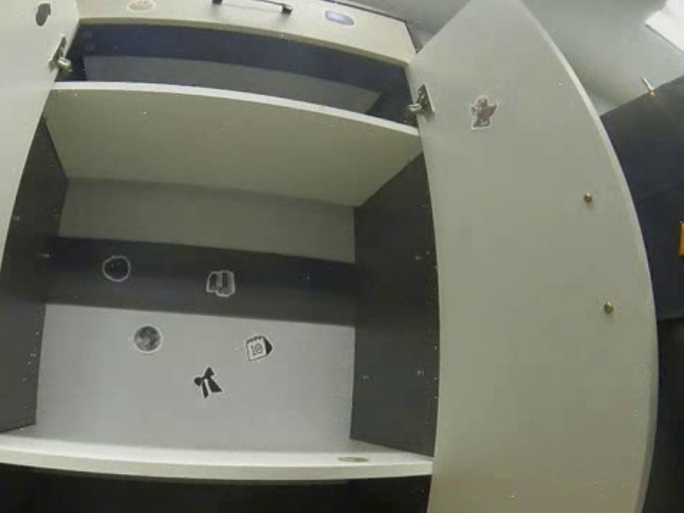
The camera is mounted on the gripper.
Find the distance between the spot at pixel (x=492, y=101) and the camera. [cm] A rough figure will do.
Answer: 48 cm.
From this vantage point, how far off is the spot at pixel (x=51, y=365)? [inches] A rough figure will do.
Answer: 22 in.
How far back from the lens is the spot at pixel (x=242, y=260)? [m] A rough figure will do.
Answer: 0.72 m.
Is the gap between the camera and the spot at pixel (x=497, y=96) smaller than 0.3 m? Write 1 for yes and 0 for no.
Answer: 0
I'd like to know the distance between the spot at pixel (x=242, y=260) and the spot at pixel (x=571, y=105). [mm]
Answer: 546 mm.
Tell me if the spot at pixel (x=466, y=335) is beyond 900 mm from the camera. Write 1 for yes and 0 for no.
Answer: 0
